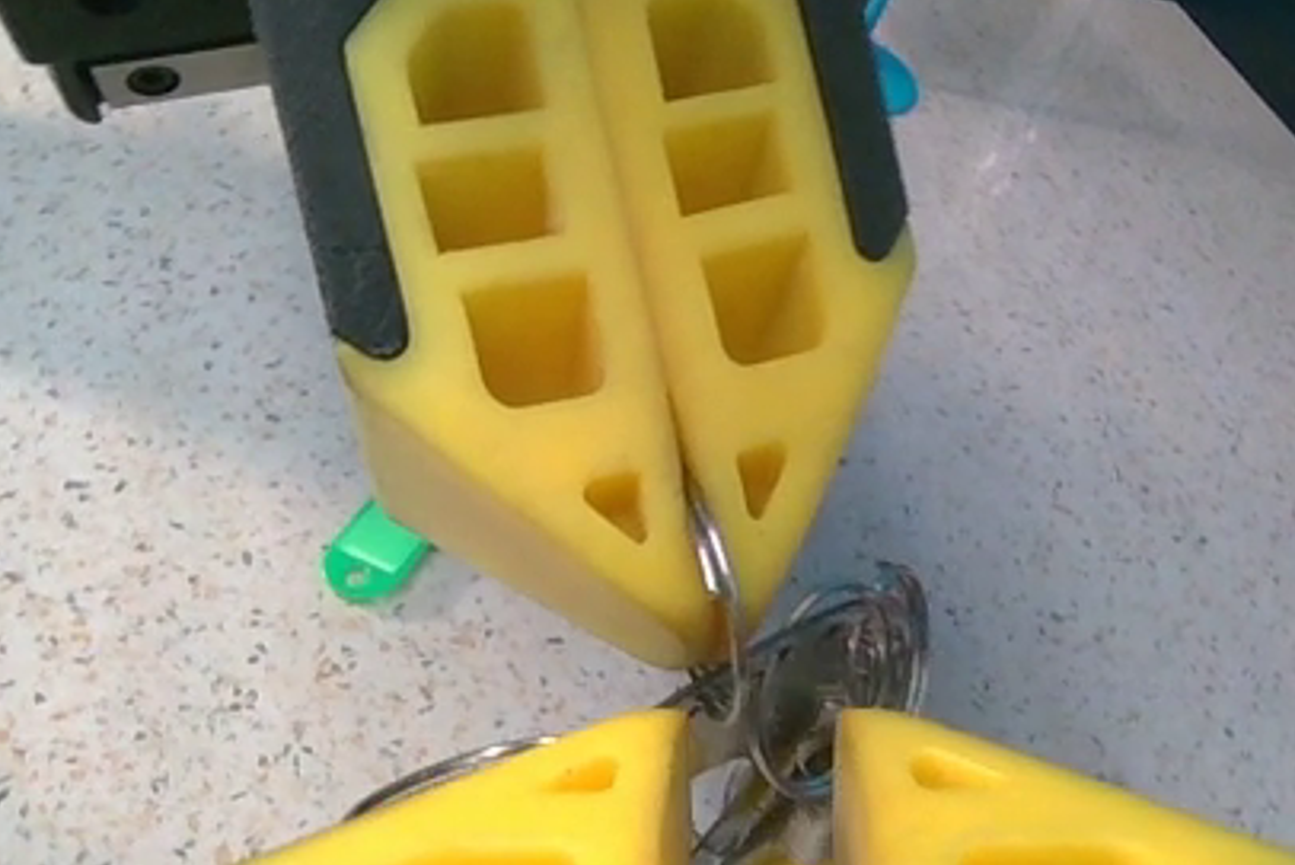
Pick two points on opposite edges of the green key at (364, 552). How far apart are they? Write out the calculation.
Actual size ~ 2.2 cm
Endpoints: (338, 531), (402, 584)
Size in the image = sqrt((402 - 338)**2 + (584 - 531)**2) = 83 px
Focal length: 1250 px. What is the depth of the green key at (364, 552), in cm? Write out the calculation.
Depth = focal length * actual size / size in the image = 1250 * 2.2 / 83 = 33.1 cm
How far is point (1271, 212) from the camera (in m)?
0.666
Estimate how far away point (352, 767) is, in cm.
29.0
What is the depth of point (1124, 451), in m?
0.474
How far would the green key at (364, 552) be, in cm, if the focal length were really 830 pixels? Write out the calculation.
Depth = focal length * actual size / size in the image = 830 * 2.2 / 83 = 22.0 cm
